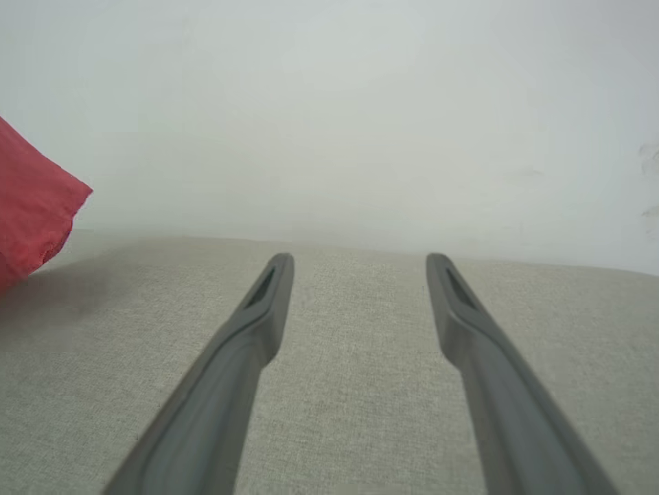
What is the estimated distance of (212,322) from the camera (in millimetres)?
331

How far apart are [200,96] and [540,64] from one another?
20.10 inches

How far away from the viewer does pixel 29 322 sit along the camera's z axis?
1.153 feet

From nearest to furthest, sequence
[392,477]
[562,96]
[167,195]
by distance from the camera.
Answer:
[392,477]
[562,96]
[167,195]

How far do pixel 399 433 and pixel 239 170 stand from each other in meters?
0.503

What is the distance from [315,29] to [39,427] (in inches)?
20.71

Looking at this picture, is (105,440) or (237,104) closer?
(105,440)

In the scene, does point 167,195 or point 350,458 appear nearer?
point 350,458

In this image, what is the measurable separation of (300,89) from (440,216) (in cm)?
30.1

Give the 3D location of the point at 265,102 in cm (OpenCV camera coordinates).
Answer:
(-10.1, -22.9, 53.5)

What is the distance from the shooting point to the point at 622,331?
0.294 meters

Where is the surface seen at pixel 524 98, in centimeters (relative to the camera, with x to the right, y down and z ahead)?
(27.3, -20.9, 44.3)

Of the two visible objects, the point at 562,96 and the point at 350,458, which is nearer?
the point at 350,458

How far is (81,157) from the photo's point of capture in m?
0.672

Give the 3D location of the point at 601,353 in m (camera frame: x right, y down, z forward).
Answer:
(0.239, 0.094, 0.273)

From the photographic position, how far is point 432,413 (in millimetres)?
236

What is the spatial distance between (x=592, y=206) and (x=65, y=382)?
2.236ft

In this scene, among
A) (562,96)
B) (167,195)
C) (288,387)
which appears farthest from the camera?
(167,195)

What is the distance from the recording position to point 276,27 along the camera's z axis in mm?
478

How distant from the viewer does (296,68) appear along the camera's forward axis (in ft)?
1.637

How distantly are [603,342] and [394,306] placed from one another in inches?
7.65

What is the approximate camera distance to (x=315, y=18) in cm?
46.1

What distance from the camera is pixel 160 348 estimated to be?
307 millimetres
